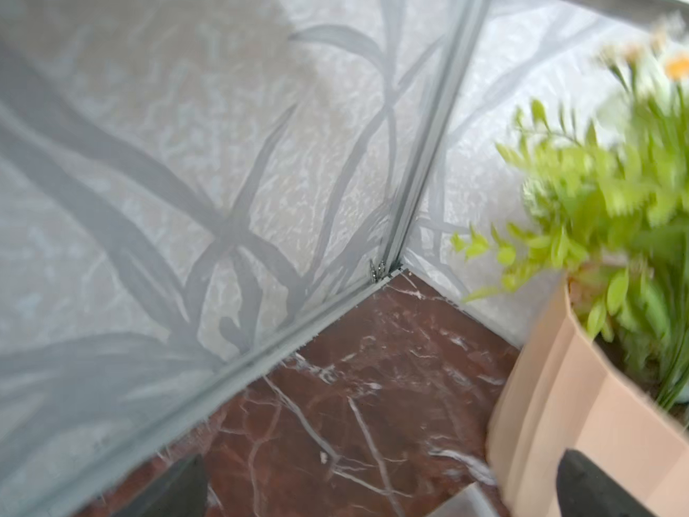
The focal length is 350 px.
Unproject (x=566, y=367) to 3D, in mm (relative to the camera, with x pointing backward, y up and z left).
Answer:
(-225, -70, -152)

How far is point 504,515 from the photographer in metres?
0.294

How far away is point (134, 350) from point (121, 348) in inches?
0.46

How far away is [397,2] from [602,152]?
0.254 metres

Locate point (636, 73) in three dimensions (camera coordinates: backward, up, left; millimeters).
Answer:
(-160, 83, -141)

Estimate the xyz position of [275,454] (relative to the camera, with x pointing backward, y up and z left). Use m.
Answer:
(-0.299, -0.155, 0.057)

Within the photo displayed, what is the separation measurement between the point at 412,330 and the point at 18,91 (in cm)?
39.1

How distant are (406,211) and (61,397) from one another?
0.434 m

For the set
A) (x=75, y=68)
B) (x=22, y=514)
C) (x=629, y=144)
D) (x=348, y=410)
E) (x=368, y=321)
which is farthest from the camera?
(x=368, y=321)

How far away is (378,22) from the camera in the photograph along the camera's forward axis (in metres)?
0.330

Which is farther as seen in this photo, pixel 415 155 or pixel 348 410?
pixel 415 155

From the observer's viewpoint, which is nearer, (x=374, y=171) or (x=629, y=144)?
(x=629, y=144)

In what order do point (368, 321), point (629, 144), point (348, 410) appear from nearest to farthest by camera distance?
point (629, 144)
point (348, 410)
point (368, 321)

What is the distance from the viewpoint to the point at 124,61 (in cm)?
21.1

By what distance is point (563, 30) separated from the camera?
0.361 meters

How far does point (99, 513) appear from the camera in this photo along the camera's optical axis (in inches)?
9.91

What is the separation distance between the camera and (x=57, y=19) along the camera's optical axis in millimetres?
184

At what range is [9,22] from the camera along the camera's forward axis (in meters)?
0.175

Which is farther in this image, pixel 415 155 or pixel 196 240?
pixel 415 155

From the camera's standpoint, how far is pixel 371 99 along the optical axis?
376 mm

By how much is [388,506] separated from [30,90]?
34.2 cm

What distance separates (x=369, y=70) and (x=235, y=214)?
185mm

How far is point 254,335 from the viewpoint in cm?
41.0
